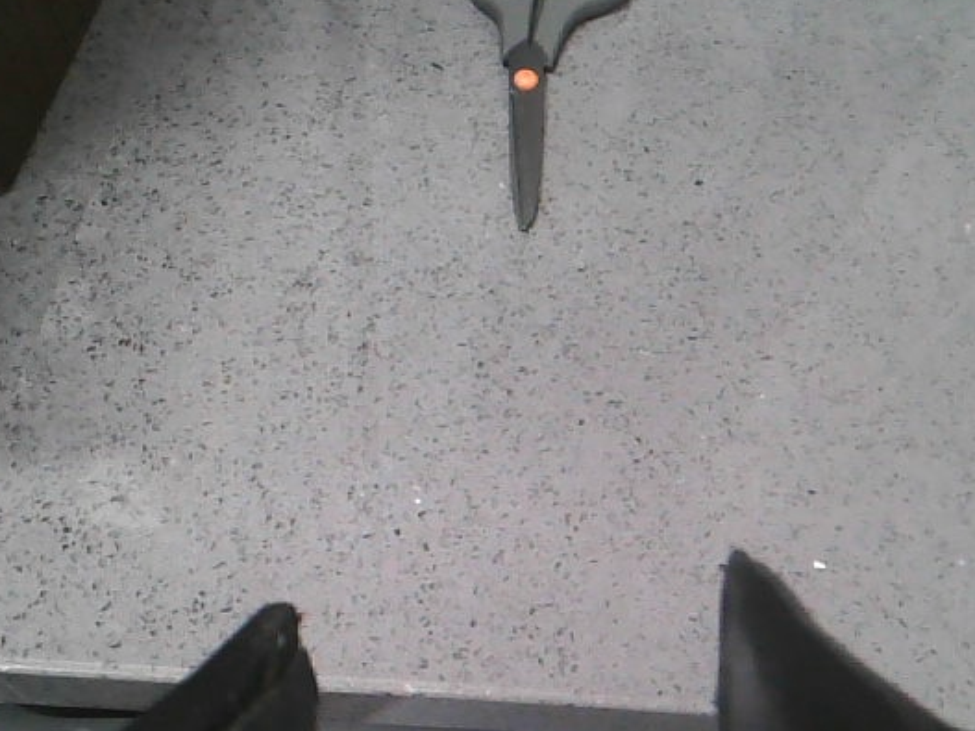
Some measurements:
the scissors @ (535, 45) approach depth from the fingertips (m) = 0.337
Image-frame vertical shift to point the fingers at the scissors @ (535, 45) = up
